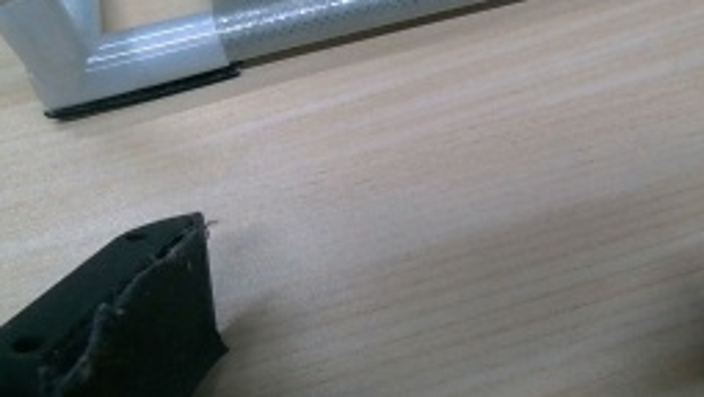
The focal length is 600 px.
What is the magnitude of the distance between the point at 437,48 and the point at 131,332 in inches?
3.40

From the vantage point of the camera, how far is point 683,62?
0.119 m

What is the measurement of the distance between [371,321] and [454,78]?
54mm

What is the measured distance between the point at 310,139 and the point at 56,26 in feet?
0.161

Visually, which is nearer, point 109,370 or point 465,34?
point 109,370

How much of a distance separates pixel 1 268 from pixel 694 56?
0.143 metres

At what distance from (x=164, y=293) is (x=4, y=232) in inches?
2.32

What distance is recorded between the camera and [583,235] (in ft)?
0.343

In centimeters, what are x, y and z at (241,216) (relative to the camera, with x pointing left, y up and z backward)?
(2.0, -0.3, -11.6)

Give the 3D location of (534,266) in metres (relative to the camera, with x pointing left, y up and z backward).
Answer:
(-0.032, -0.012, -0.103)

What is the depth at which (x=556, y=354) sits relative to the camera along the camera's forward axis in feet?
0.314

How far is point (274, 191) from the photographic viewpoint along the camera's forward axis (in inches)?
4.62

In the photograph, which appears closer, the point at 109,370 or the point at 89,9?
the point at 109,370

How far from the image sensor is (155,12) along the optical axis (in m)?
0.143

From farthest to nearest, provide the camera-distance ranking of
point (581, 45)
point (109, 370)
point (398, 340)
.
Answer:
point (581, 45) > point (398, 340) > point (109, 370)

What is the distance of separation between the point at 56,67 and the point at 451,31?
0.258 feet

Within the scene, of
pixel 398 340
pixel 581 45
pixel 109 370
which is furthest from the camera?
pixel 581 45

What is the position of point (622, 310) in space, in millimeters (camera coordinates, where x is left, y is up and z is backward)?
(-46, -19, -97)

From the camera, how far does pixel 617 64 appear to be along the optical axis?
0.397ft

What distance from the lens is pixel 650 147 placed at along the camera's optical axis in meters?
0.111

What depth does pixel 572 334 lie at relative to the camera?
9.7 centimetres

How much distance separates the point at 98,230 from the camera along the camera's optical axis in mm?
118

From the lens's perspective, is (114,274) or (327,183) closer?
(114,274)
